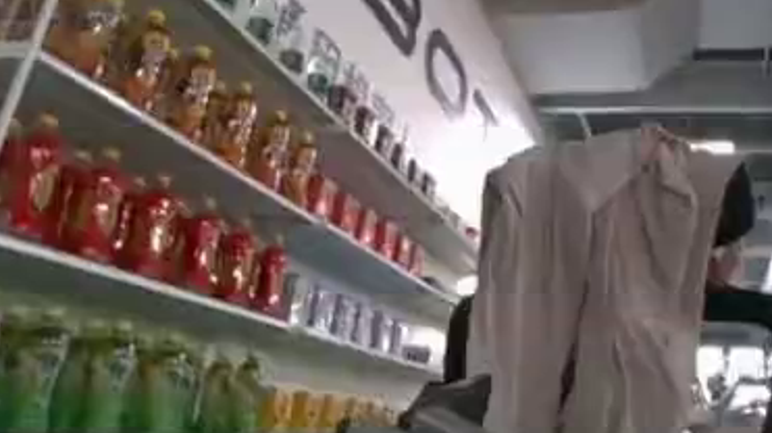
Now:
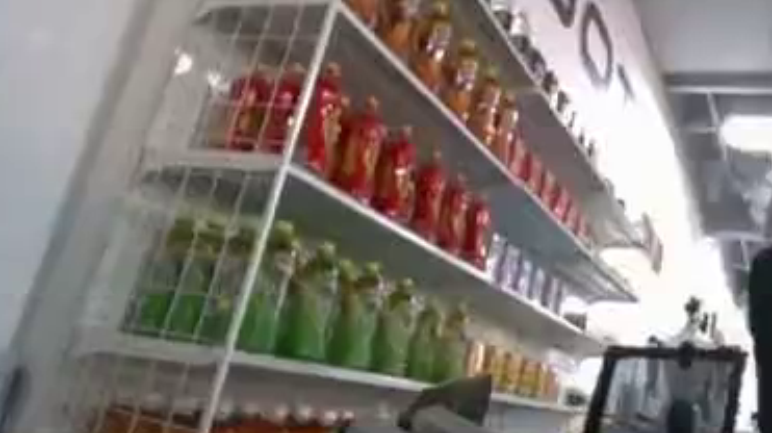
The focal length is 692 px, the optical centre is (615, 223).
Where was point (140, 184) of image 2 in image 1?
out of view
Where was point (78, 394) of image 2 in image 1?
out of view
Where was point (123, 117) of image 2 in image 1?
out of view
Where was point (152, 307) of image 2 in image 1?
out of view
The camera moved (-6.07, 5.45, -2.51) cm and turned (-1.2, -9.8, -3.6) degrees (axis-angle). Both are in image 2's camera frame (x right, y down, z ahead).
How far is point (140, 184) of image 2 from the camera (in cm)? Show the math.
Same point in image 1: out of view, so can't triangulate
Depth by eye: about 101.8 cm
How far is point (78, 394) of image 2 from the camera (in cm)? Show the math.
Same point in image 1: out of view, so can't triangulate
Depth by eye: about 94.7 cm
